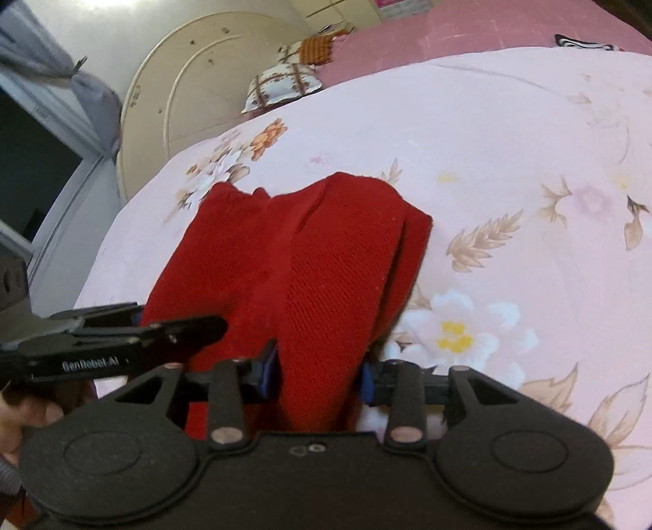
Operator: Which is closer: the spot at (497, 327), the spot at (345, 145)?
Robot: Of the spot at (345, 145) and the spot at (497, 327), the one nearer the lens is the spot at (497, 327).
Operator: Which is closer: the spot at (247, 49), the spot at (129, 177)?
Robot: Of the spot at (129, 177) and the spot at (247, 49), the one nearer the lens is the spot at (129, 177).
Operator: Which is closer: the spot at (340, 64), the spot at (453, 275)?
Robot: Of the spot at (453, 275) and the spot at (340, 64), the one nearer the lens is the spot at (453, 275).
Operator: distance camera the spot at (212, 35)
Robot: The spot at (212, 35) has a depth from the camera of 119.9 cm.
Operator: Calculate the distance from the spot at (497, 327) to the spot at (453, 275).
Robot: In the real scene, the spot at (497, 327) and the spot at (453, 275) are separated by 4.5 cm, point to point.
